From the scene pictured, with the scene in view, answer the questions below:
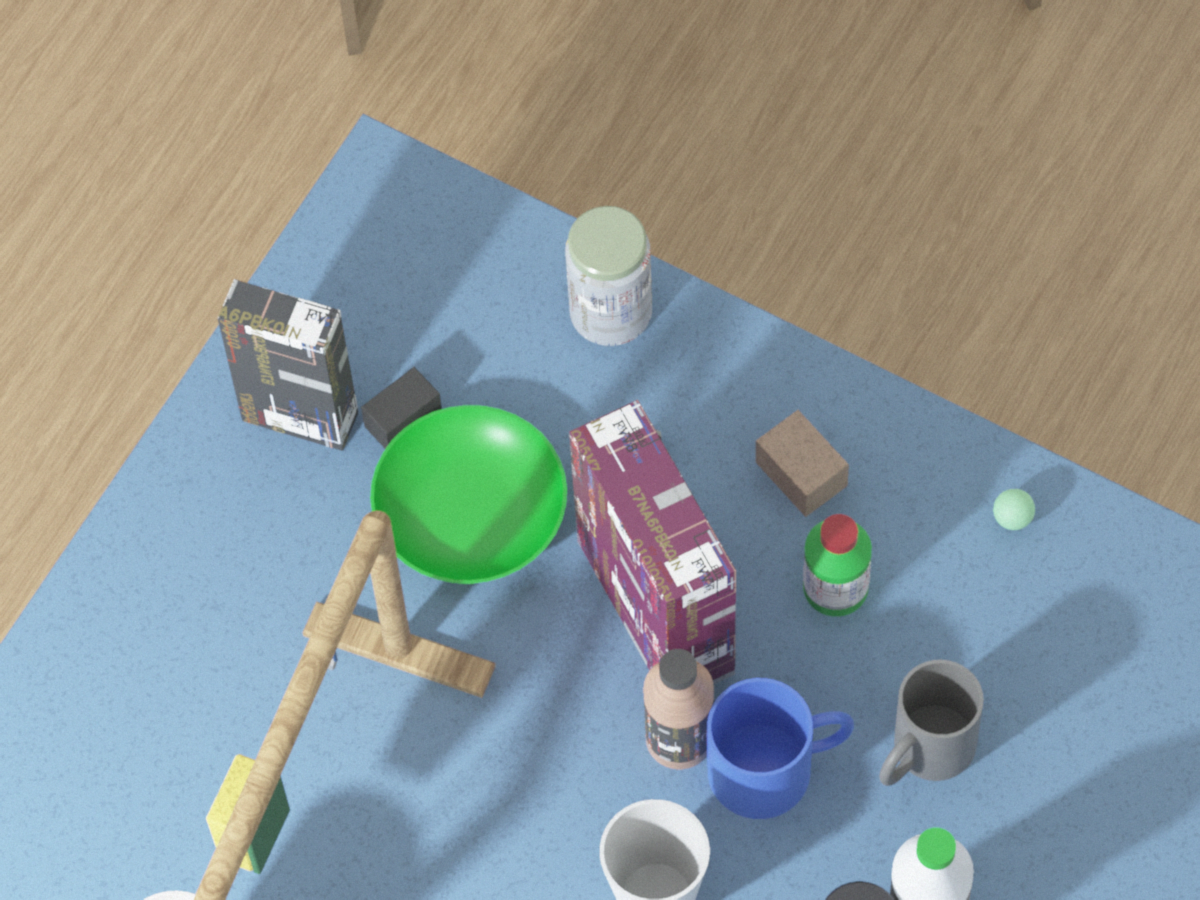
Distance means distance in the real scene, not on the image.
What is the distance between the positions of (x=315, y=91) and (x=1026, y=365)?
807 millimetres

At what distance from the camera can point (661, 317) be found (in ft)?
11.575

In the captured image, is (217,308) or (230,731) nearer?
(230,731)

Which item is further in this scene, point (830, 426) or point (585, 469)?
point (830, 426)

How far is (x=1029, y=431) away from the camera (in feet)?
13.576

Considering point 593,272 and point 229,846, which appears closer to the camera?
point 229,846

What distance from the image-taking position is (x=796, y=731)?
333.1 centimetres

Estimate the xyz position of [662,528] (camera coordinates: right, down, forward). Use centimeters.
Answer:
(4.9, 6.1, 320.8)

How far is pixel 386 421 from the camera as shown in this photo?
344.6 cm

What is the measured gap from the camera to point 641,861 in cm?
330.0

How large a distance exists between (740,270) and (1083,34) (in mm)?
460

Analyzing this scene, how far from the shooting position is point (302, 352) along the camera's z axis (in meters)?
3.328

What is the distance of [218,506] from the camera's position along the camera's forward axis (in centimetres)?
346.2

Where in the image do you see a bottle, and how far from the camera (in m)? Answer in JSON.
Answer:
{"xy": [837, 566], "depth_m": 3.327}

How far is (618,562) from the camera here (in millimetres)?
3299

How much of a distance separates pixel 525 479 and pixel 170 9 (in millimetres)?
1121

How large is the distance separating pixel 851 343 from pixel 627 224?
806 millimetres

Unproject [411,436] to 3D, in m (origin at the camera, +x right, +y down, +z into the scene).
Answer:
(-0.159, -0.011, 3.457)
